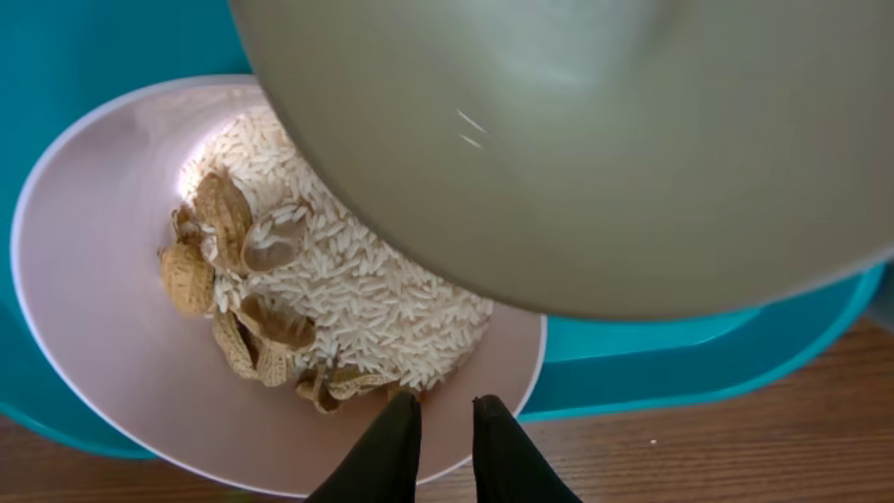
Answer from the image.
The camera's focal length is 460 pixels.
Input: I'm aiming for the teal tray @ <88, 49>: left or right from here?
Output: left
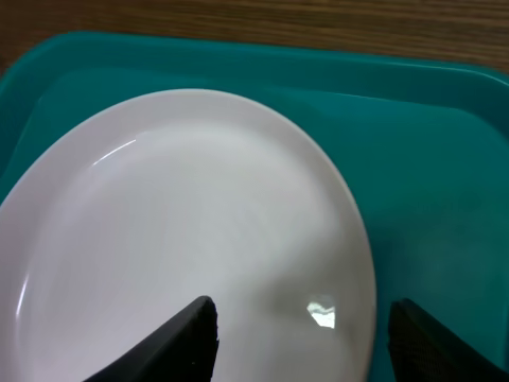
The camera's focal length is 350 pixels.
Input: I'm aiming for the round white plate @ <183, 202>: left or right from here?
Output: left
